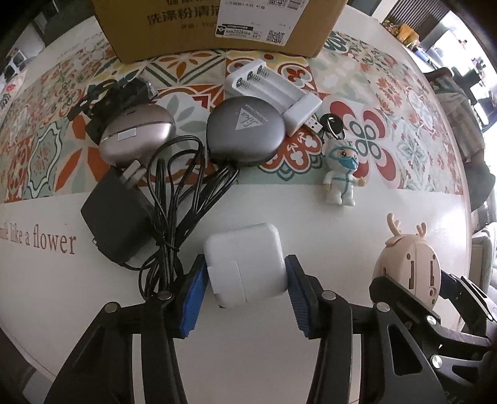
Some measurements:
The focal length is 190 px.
(1) Judging by the image, how wide do you think the white charger at (245, 261) is?
(A) 2.0 cm
(B) 19.2 cm
(C) 4.2 cm
(D) 9.0 cm
Solution: C
